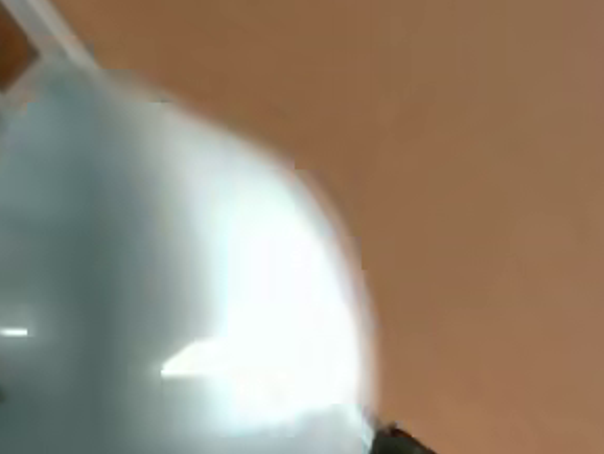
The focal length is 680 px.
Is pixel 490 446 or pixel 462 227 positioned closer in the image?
pixel 462 227

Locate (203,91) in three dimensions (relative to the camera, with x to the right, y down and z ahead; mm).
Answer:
(-59, -81, 400)

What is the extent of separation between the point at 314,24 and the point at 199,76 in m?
0.073

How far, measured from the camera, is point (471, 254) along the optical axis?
0.421m

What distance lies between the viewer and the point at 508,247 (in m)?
0.415

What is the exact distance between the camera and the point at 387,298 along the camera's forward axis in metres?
0.447

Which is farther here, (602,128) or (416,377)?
(416,377)

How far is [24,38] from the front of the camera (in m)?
0.264

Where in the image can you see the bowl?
(161, 337)

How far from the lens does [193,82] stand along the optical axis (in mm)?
399

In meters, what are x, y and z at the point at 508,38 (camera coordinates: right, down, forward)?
(0.099, -0.094, 0.362)

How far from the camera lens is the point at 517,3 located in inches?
13.89

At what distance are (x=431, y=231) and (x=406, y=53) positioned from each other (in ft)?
0.347

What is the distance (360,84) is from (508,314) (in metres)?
0.165

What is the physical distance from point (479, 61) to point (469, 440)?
259 mm

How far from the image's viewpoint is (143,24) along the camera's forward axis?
387 millimetres

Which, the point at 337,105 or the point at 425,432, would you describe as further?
the point at 425,432

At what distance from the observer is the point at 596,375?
1.469 ft
